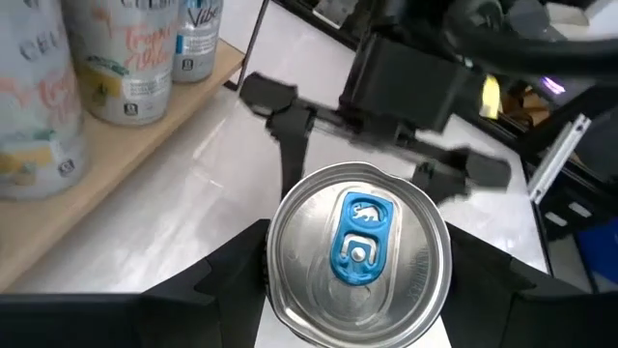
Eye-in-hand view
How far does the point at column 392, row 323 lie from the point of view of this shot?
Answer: 8.2 cm.
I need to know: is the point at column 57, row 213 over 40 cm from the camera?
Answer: No.
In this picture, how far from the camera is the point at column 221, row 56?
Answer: 30.8 cm.
